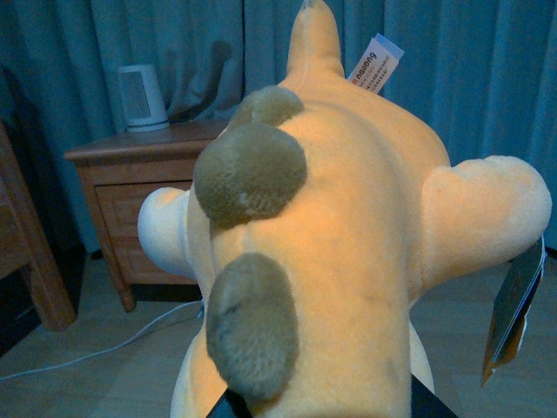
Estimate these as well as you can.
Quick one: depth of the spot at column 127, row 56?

1.094 m

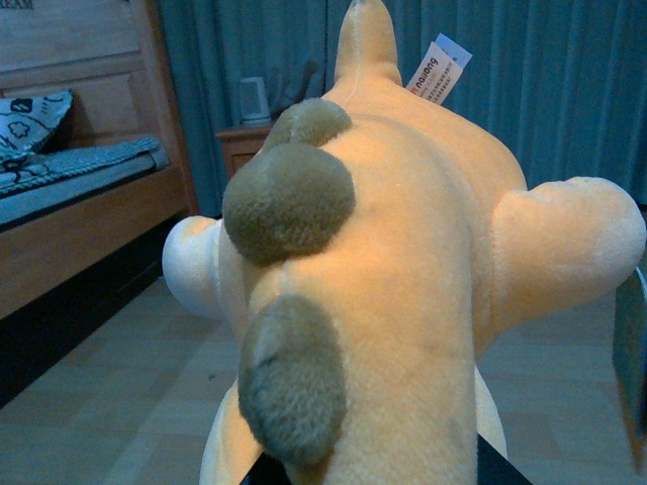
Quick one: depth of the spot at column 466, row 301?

0.080 m

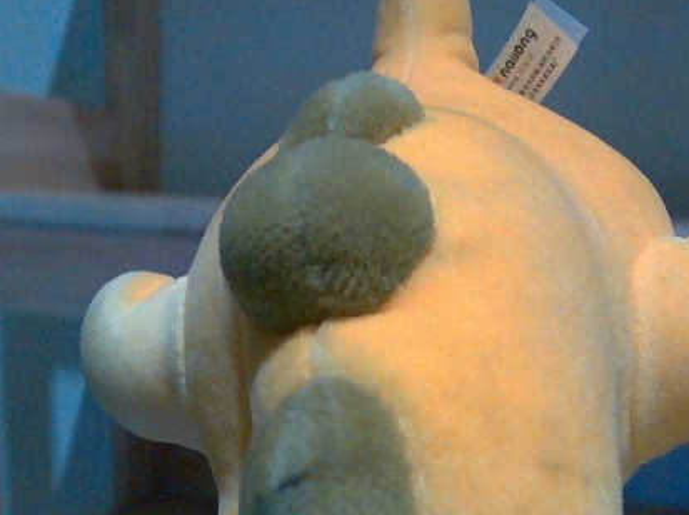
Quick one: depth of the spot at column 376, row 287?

0.072 m

